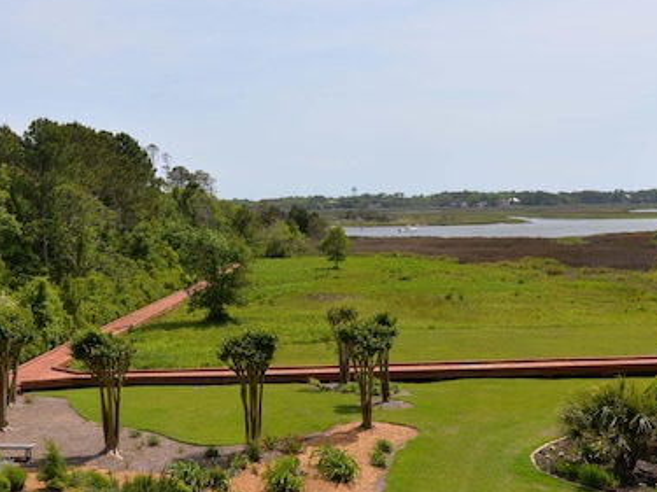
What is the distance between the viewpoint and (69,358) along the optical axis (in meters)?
26.2

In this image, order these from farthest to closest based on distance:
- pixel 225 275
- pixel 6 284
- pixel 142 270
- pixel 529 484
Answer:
pixel 142 270
pixel 225 275
pixel 6 284
pixel 529 484

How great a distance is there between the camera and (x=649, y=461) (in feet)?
47.9

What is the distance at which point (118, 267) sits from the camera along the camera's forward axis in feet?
138

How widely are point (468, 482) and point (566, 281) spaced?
134 feet

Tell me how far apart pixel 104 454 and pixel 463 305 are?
2816 centimetres

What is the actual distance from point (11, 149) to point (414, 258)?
4550 centimetres

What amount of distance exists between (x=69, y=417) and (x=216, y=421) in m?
3.98

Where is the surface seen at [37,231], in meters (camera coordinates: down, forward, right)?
(-0.71, 36.15, -14.69)

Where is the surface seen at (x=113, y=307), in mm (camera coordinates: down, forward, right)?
(3133, 36805, -10992)

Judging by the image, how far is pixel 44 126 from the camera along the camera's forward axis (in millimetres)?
38477

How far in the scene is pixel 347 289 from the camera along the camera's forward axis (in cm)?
4986

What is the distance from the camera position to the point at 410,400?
1967cm

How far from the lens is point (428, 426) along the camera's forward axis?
55.5 ft

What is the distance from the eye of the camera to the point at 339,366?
2244 cm

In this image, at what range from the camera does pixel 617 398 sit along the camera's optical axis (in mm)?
13909

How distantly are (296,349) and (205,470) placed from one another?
14.6m

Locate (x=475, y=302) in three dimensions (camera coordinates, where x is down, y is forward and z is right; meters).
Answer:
(3.11, 41.72, 8.08)

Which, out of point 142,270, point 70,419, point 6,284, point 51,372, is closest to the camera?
point 70,419

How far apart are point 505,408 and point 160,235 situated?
4150cm

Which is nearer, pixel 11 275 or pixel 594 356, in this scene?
pixel 594 356

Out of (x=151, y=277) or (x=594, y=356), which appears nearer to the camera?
(x=594, y=356)

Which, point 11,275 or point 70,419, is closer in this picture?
point 70,419
